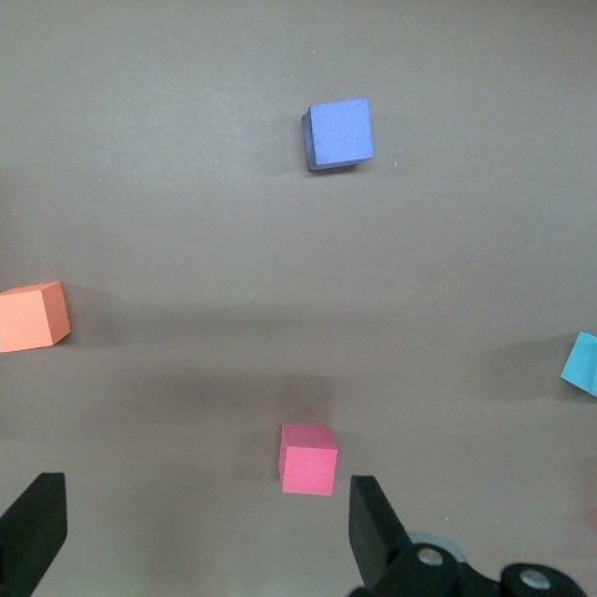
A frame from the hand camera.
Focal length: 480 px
What left-right shift would put the TCP in line with the resting block near 309,453? -> Right 88 mm.
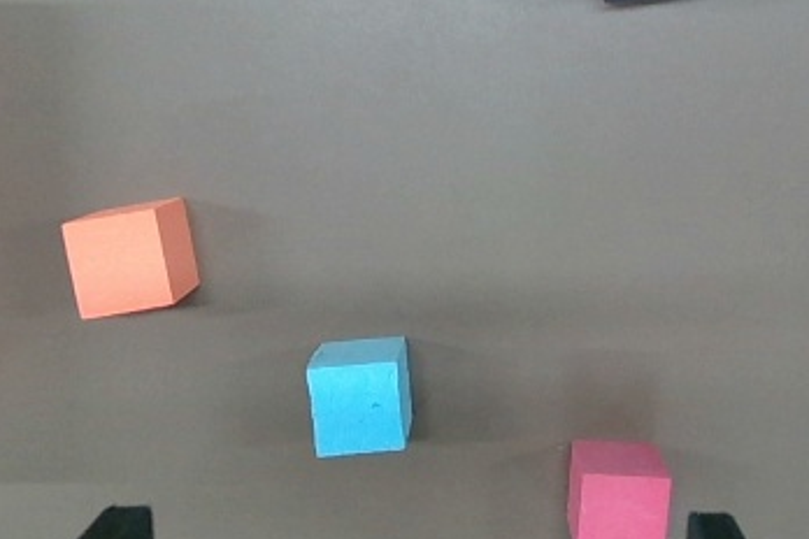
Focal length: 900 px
What left-right shift would put the TCP in line with the blue block near 359,377? -> Left 68 mm.
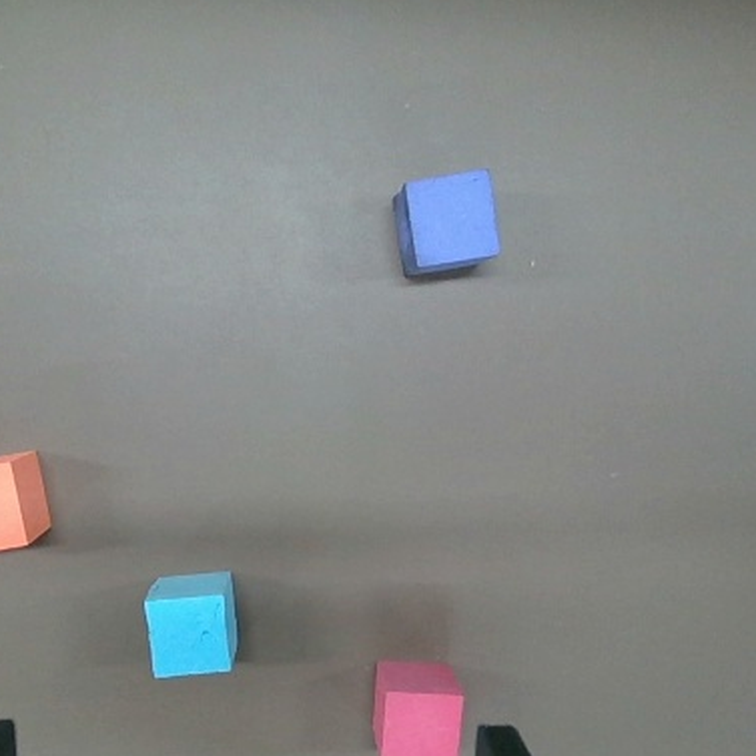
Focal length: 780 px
What left-right shift would put the TCP in line with the blue block near 193,624? -> Left 67 mm.
